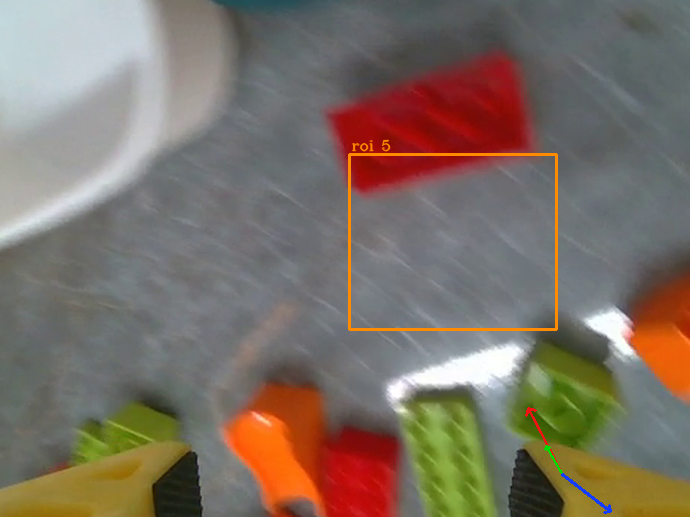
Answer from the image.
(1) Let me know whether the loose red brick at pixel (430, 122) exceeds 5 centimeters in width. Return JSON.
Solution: {"answer": false}
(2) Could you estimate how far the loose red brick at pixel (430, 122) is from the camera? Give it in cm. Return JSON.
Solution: {"answer_cm": 19.5}
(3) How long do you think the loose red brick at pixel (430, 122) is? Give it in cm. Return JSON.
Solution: {"answer_cm": 6.6}
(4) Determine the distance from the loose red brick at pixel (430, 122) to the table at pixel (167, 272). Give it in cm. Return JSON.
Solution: {"answer_cm": 15.7}
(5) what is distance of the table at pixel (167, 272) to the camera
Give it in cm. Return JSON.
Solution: {"answer_cm": 28.5}
